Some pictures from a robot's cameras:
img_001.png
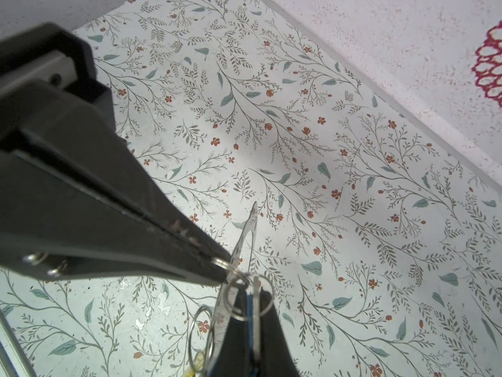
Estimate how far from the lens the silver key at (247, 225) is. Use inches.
About 13.5 in
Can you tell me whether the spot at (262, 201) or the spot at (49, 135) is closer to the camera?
The spot at (49, 135)
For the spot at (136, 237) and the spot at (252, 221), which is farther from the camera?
The spot at (252, 221)
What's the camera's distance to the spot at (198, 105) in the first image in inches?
About 16.2 in
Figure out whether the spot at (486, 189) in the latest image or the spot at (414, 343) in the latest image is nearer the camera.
The spot at (414, 343) in the latest image
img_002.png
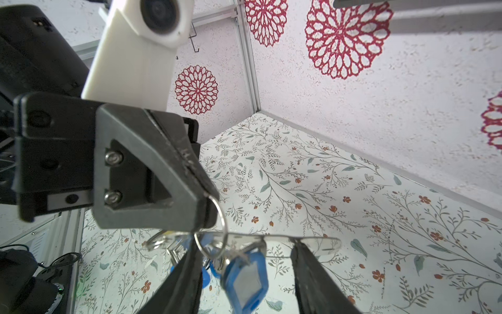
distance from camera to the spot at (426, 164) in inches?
About 16.0 in
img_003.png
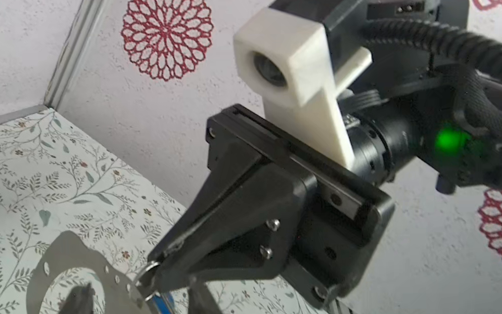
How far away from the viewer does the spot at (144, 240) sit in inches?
About 22.2 in
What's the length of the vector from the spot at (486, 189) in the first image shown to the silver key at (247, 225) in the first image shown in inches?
About 18.0 in
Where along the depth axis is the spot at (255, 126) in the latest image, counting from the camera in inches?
About 8.5 in
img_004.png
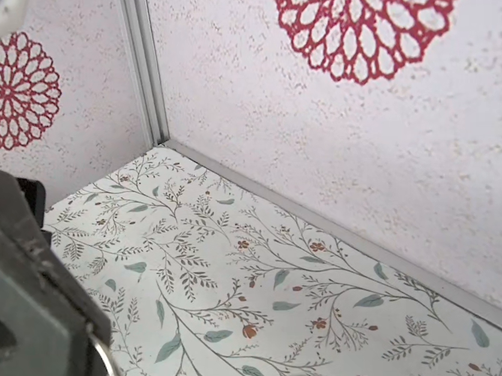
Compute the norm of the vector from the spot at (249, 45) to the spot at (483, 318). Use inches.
About 16.1 in
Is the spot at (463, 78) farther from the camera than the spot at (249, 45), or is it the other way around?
The spot at (249, 45)
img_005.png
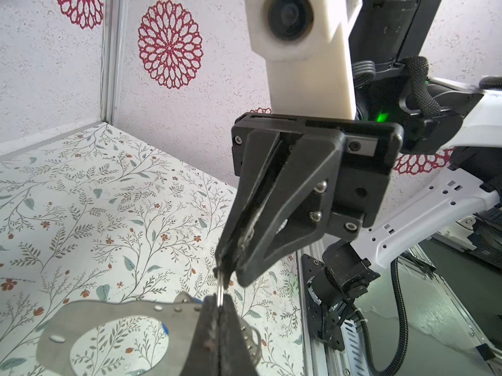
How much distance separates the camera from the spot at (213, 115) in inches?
About 26.5 in
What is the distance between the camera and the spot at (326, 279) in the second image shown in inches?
About 2.7 in
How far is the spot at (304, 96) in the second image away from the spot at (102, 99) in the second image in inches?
About 23.2 in
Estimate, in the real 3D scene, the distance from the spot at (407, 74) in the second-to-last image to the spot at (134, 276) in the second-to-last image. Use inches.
About 14.7 in
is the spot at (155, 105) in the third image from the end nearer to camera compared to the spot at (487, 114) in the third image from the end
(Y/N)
N
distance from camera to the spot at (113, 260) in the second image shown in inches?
About 16.1 in
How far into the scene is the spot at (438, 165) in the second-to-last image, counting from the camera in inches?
About 18.2 in
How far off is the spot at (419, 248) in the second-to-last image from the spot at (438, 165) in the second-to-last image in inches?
About 4.1 in
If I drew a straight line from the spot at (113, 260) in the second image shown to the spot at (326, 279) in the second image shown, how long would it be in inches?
About 20.5 in
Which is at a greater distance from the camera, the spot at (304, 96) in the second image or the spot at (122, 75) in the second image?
The spot at (304, 96) in the second image
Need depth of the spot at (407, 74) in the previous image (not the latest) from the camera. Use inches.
About 17.5 in
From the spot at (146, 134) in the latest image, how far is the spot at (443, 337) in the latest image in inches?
About 40.6 in
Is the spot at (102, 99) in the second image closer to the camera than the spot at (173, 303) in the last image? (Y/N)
Y
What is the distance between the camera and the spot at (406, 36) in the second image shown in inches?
About 13.3 in
